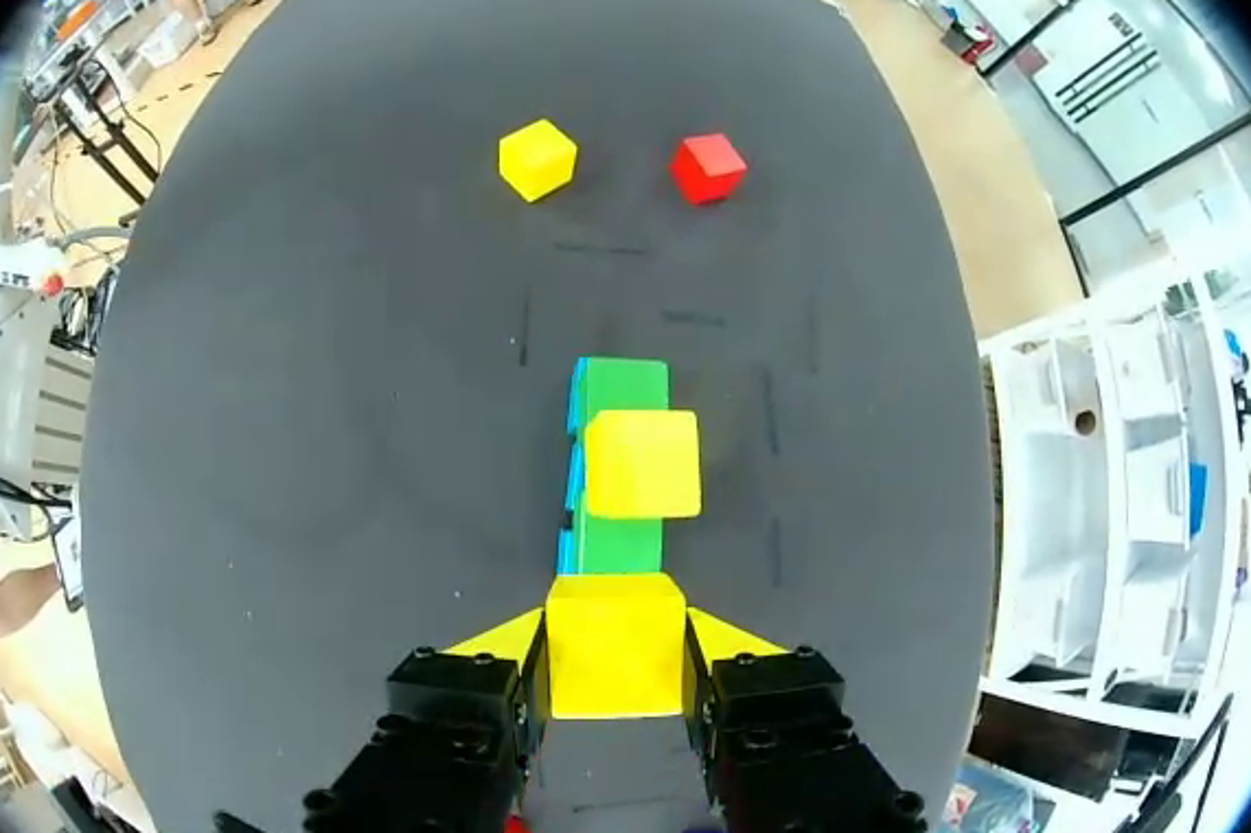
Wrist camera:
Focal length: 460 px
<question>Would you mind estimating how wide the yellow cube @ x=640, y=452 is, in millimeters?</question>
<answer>32 millimeters.</answer>
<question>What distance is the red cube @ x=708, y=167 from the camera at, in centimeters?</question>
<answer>22.3 centimeters.</answer>
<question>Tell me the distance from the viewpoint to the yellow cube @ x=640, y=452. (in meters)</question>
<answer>0.132 meters.</answer>
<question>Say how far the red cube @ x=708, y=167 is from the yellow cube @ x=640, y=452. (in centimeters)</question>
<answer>18.7 centimeters.</answer>
